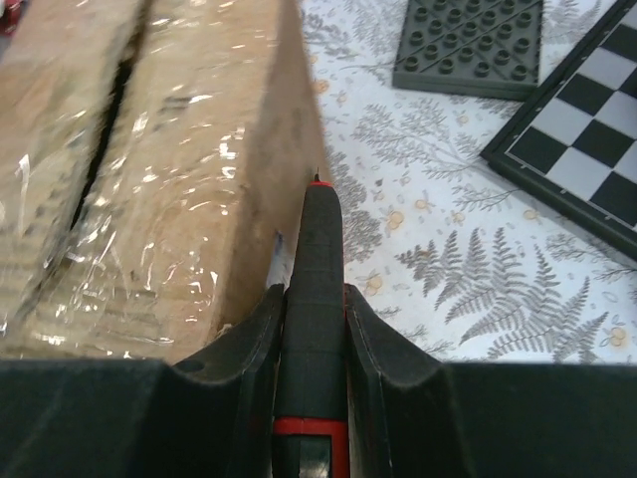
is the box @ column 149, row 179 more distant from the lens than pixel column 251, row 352 yes
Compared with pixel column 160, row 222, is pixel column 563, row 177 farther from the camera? yes
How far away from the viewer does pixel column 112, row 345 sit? 102 millimeters
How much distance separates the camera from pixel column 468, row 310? 299 millimeters
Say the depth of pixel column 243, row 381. 64 millimeters
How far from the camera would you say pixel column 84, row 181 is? 120 millimeters
